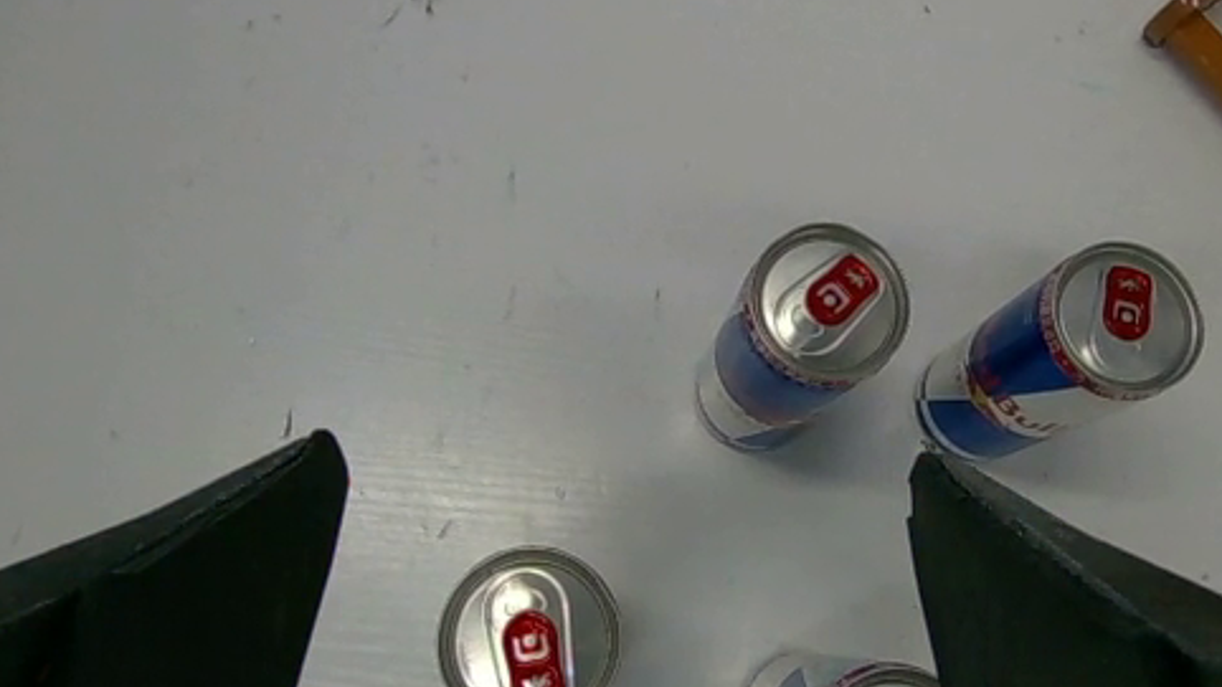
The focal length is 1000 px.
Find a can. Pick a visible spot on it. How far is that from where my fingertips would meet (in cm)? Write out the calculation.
Where the fingertips would meet: pixel (623, 469), depth ~ 14.9 cm
Can: pixel (1104, 333), depth ~ 31.6 cm
Forward = object depth - fingertip depth = 31.6 - 14.9 = 16.7 cm
Right of the fingertips ~ 14.7 cm
Down from the fingertips ~ -2.3 cm
Straight-line distance = sqrt(forward**2 + right**2 + down**2) = sqrt(16.7**2 + 14.7**2 + (-2.3)**2) = 22.4 cm
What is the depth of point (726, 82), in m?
0.475
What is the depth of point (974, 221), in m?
0.467
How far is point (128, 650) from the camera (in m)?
0.091
